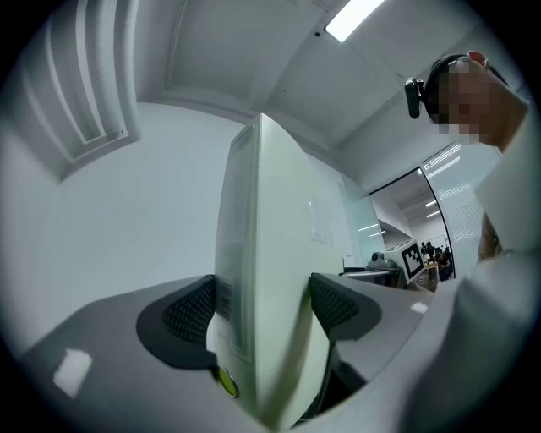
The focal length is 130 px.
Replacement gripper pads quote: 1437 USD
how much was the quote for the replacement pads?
1437 USD
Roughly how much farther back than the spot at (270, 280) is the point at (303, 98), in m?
1.44
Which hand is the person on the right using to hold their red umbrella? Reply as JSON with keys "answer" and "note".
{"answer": null, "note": "No red umbrella is visible; the person on the right is wearing a dark device on their head."}
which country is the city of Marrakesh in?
Marrakesh is in Morocco.
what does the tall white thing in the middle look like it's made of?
Plastic or card, by the look
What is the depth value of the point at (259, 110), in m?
1.51
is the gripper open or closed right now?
Partly open, around a white object
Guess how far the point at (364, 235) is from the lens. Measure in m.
1.32
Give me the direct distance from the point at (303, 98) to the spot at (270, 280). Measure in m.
2.38
